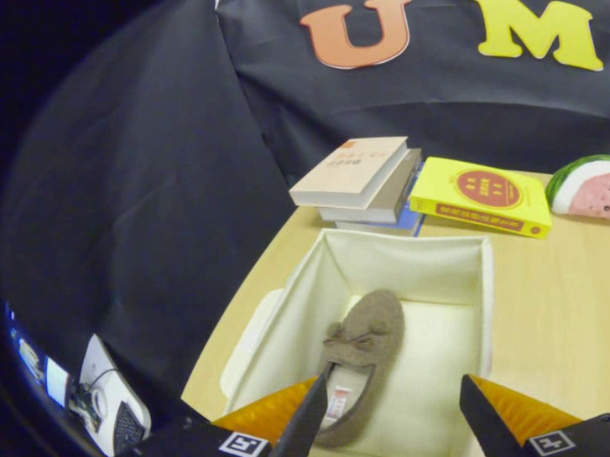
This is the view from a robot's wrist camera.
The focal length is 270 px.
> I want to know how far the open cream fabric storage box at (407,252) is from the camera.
The open cream fabric storage box at (407,252) is at a depth of 26.9 cm.
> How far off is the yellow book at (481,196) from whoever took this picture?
The yellow book at (481,196) lies at roughly 41.4 cm from the camera.
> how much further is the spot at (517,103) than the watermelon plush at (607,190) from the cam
The distance from the camera to the spot at (517,103) exceeds that to the watermelon plush at (607,190) by 23.1 cm.
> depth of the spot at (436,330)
The estimated depth of the spot at (436,330) from the camera is 28.8 cm.
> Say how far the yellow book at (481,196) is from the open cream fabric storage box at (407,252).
The open cream fabric storage box at (407,252) lies at a distance from the yellow book at (481,196) of about 27.2 cm.
